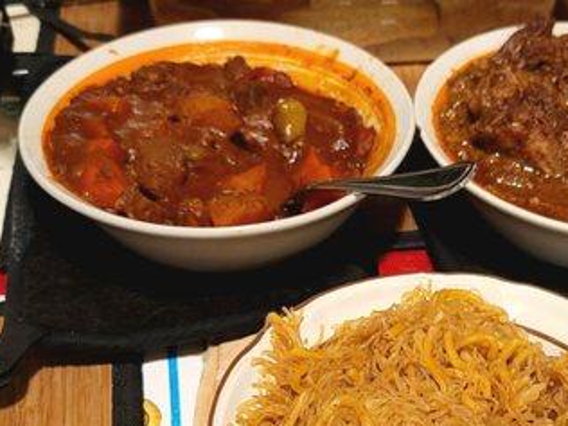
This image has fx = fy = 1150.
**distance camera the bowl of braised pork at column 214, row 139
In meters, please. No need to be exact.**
Roughly 0.65m from the viewpoint.

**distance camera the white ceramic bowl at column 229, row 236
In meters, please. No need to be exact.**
Roughly 0.57m from the viewpoint.

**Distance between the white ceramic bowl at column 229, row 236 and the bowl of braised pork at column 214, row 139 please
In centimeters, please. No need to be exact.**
~11cm

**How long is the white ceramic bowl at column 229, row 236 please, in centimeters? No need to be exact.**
I'd say 20cm.

